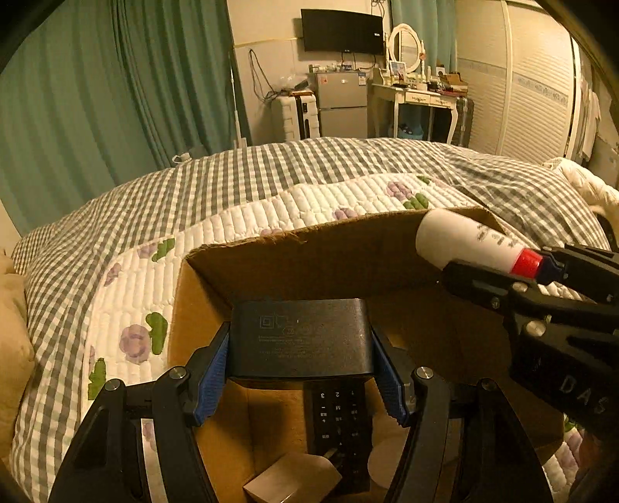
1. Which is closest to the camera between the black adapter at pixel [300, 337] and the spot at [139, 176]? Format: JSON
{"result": "black adapter at pixel [300, 337]"}
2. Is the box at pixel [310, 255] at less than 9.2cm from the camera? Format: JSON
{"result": false}
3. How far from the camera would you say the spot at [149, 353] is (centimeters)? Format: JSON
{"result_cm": 19.7}
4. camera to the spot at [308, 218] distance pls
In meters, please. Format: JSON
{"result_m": 0.294}
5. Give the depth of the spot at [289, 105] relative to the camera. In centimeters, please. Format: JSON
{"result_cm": 138.9}
